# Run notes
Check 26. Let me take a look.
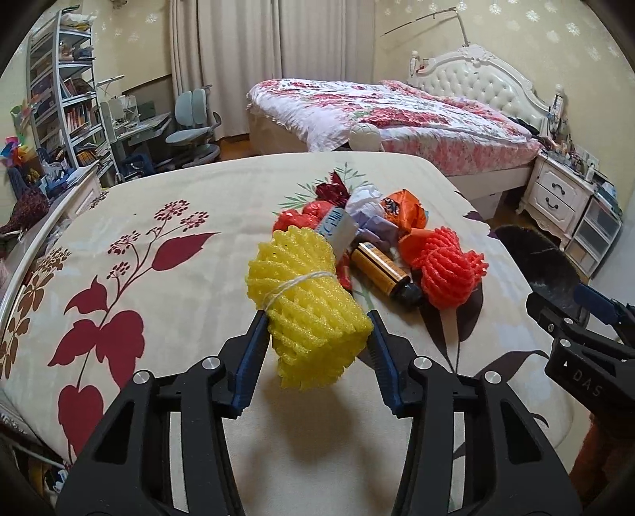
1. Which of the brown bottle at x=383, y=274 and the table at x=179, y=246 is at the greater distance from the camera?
the table
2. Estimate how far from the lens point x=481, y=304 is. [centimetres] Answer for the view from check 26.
about 18.7 centimetres
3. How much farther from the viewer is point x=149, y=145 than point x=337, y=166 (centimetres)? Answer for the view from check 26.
about 165.7 centimetres
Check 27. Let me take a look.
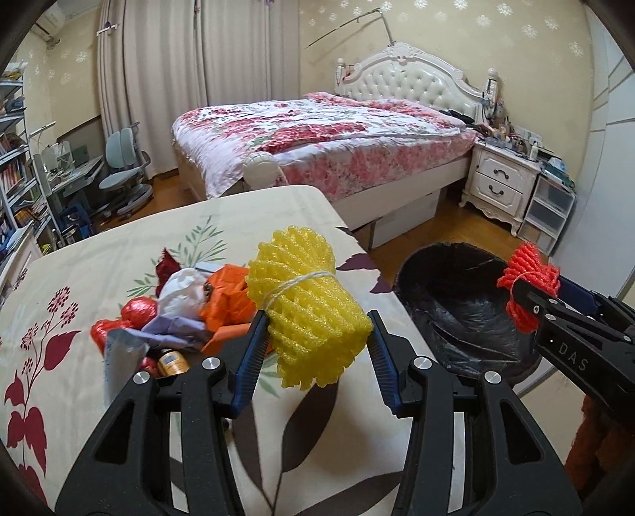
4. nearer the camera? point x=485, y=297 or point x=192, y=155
point x=485, y=297
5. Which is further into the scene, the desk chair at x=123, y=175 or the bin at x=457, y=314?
the desk chair
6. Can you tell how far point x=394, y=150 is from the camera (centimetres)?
about 89.4 centimetres
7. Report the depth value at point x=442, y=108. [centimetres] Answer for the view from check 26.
about 116.1 centimetres
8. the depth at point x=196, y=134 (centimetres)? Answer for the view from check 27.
about 100.8 centimetres
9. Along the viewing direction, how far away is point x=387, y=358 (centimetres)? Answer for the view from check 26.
about 8.0 centimetres
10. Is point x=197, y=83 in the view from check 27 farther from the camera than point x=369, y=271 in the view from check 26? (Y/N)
Y
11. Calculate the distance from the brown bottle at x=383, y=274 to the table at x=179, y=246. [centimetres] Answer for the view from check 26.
about 21.7 centimetres
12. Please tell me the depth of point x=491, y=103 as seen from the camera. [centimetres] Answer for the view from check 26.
about 152.3 centimetres
